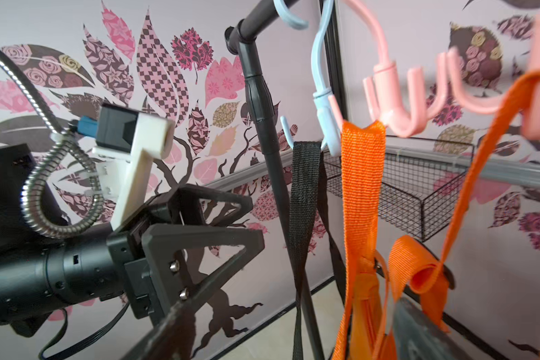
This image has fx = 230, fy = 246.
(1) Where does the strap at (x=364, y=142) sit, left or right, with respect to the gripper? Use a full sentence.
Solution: Relative to the end effector, the strap at (x=364, y=142) falls on the right.
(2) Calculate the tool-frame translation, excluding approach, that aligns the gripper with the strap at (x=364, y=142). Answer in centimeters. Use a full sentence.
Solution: It's 3.9 centimeters right and 4.9 centimeters up in the gripper's frame.
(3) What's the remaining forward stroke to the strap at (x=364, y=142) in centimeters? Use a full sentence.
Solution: Along the tool axis, the strap at (x=364, y=142) sits beyond the tool tip by 6.5 centimeters.
